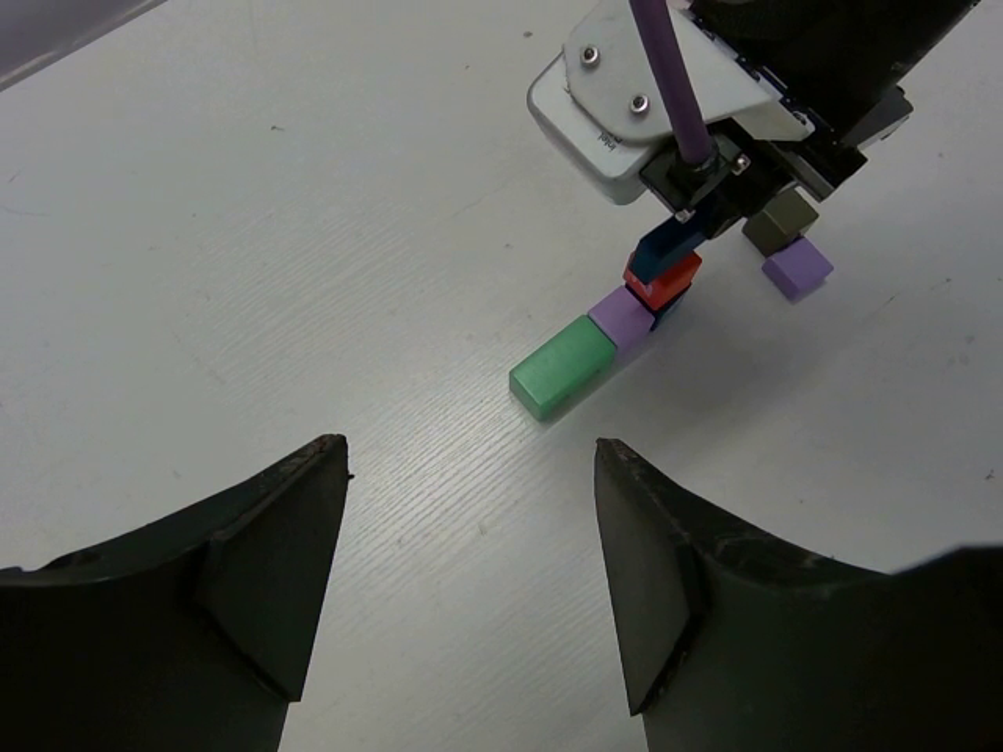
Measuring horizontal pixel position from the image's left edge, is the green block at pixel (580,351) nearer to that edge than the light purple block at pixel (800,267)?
yes
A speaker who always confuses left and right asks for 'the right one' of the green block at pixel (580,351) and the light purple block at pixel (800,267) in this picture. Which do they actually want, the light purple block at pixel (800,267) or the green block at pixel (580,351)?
the green block
